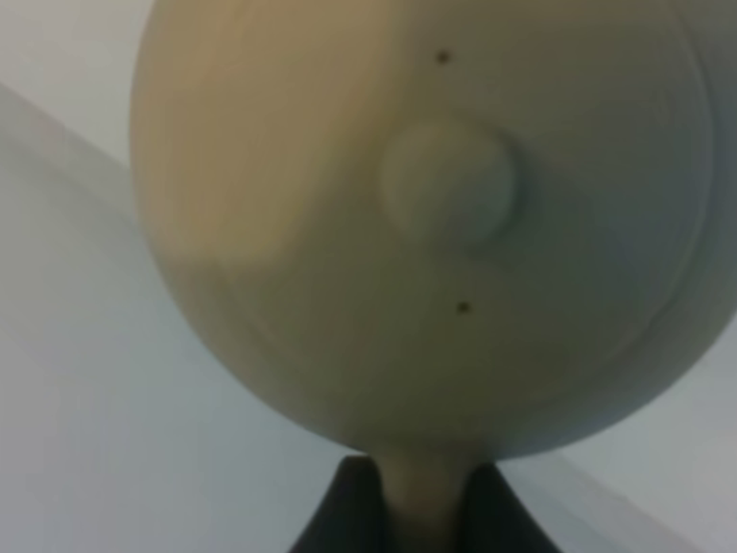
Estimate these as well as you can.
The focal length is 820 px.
Query: how far is it the spot at 640,480 to the spot at 246,22
[A] 64 cm
[B] 130 cm
[C] 32 cm
Result: [C]
Query: Need the closer of the spot at 521,350 and the spot at 640,480 to the camera.
[A] the spot at 521,350
[B] the spot at 640,480
Result: [A]
Query: Depth reading at the spot at 246,22?
[A] 11 cm
[B] 33 cm
[C] 19 cm
[D] 59 cm
Result: [A]
Query: Am I right that the spot at 53,49 is closer to the camera than the spot at 506,111, or not?
[A] Yes
[B] No
Result: [B]
